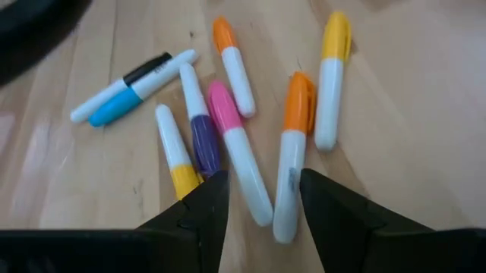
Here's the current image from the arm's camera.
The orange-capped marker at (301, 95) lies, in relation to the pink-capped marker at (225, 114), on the right side of it in the image.
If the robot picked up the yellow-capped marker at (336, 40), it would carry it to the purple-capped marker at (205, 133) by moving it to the left in the frame.
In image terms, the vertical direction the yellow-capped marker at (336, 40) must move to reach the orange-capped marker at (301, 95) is down.
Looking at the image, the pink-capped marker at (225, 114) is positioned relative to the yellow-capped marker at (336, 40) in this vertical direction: down.
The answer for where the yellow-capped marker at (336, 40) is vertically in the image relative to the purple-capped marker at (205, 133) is up.
